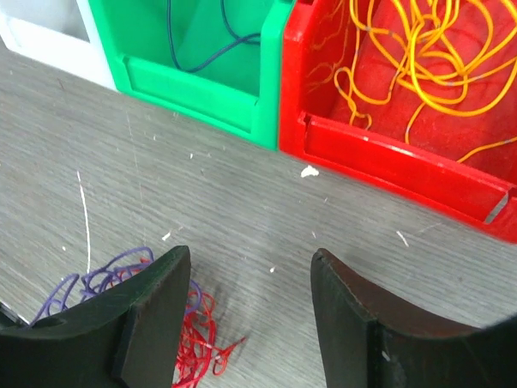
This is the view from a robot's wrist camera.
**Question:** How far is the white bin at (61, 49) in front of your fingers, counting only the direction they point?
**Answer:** 16.5 cm.

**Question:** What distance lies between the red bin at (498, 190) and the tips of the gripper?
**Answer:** 10.5 cm.

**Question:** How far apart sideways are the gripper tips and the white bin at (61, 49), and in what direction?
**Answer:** Left: 13.0 cm.

